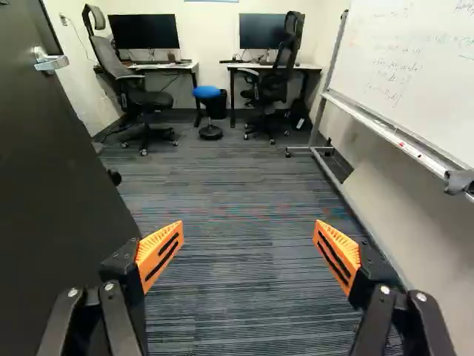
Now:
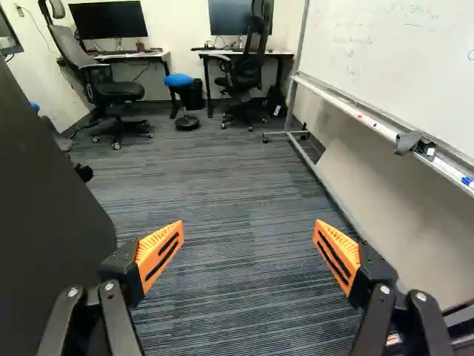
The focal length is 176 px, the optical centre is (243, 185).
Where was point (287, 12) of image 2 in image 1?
[317, 28]
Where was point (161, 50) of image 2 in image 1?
[190, 61]
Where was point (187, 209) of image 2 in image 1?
[208, 223]
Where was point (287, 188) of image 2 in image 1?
[310, 207]
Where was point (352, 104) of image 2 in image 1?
[390, 130]
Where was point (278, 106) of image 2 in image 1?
[302, 119]
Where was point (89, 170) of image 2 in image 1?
[118, 177]
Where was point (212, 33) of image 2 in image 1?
[241, 47]
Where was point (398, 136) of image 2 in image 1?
[447, 172]
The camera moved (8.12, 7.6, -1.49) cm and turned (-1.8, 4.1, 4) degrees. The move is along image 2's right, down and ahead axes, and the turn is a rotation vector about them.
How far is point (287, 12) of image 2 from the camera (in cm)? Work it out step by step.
Same point in image 1: (317, 28)
Lens distortion: small
Without the rotation = (317, 28) rotated by (1.8, -4.1, -4) degrees = (293, 18)
Shift in x = 293 - 287 = 6 px, too small to triangulate
Depth by eye: about 237.5 cm
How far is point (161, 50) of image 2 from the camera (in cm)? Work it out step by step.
Same point in image 1: (190, 61)
Lens distortion: small
Without the rotation = (190, 61) rotated by (1.8, -4.1, -4) degrees = (165, 54)
Shift in x = 165 - 161 = 4 px, too small to triangulate
Depth by eye: about 241.5 cm
